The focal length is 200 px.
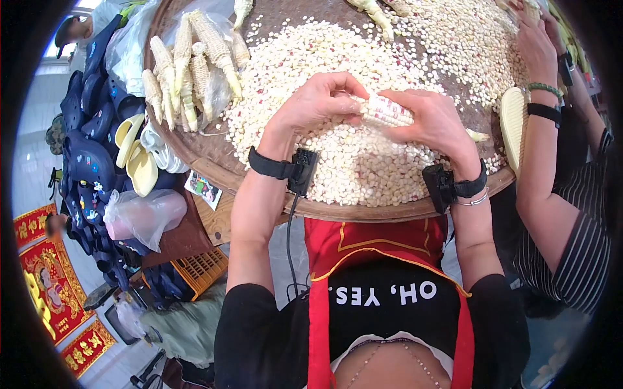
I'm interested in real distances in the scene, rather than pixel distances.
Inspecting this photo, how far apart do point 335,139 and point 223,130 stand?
0.240 m

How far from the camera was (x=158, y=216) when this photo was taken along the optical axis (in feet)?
1.100

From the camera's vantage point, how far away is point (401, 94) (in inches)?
8.50

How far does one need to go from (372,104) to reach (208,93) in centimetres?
29.7

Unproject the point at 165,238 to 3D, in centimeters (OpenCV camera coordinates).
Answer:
(-50.6, 15.8, 51.0)

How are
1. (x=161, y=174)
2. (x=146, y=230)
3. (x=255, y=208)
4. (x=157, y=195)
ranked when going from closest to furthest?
(x=255, y=208), (x=146, y=230), (x=157, y=195), (x=161, y=174)

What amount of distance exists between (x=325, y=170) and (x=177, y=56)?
13.99 inches

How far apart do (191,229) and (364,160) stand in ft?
1.582

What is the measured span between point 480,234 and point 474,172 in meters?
0.106

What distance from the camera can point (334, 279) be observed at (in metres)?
0.234

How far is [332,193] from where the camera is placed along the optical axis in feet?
1.091

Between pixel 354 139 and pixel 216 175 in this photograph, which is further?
pixel 216 175

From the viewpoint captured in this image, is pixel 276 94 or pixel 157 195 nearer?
pixel 276 94

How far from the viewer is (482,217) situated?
215 mm

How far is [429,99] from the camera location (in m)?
0.191

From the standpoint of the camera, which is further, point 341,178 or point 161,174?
point 161,174

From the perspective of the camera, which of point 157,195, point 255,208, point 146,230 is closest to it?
point 255,208

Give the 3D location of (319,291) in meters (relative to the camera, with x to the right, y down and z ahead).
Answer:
(0.003, 0.122, 0.219)

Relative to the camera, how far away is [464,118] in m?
0.258

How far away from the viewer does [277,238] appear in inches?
44.62

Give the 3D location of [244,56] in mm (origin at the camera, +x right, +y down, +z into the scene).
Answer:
(-147, -275, 316)

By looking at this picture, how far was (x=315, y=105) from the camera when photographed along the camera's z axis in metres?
0.216

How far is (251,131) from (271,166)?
135 millimetres
